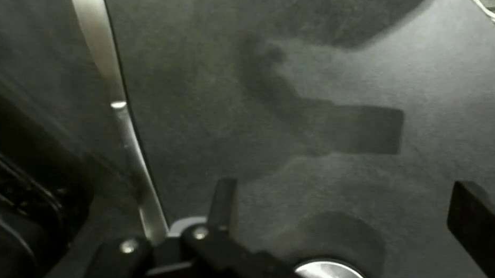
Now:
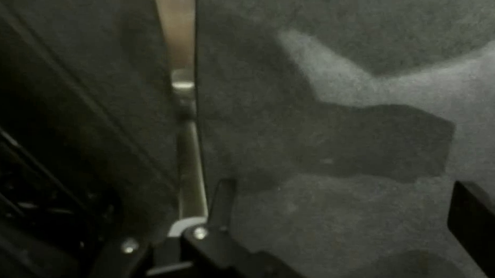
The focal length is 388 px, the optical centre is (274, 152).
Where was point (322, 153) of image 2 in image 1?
[231, 141]
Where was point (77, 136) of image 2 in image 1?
[54, 153]
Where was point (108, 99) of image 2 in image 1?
[70, 122]
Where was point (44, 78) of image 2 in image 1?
[25, 114]
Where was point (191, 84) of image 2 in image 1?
[123, 104]
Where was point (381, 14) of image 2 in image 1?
[244, 30]
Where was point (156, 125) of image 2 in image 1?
[106, 136]
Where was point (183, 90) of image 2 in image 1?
[119, 109]
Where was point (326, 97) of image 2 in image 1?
[222, 98]
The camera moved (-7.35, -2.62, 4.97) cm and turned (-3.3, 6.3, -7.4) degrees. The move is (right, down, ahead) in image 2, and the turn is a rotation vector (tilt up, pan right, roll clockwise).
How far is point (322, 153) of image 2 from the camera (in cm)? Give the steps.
Same point in image 1: (231, 141)
Lens distortion: small
With the camera's turn undone = (231, 141) rotated by (3.3, -6.3, 7.4) degrees = (190, 110)
Disparity in x = 190 - 322 = -132 px
Pixels from centre = 190 - 274 = -84 px
Depth = (focal length * move right - pixels from centre * move ahead) / disparity = (388 * (-7.35) - (-84) * 4.97) / (-132) = (-2851.8 - (-417.48)) / (-132) = -2434.32 / (-132) = 18.4 cm
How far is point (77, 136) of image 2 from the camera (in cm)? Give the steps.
Same point in image 1: (54, 153)
Lens distortion: small
With the camera's turn undone = (54, 153) rotated by (3.3, -6.3, 7.4) degrees = (-4, 96)
Disparity in x = -4 - 77 = -81 px
Pixels from centre = -4 - 274 = -278 px
Depth = (focal length * move right - pixels from centre * move ahead) / disparity = (388 * (-7.35) - (-278) * 4.97) / (-81) = (-2851.8 - (-1381.66)) / (-81) = -1470.14 / (-81) = 18.1 cm
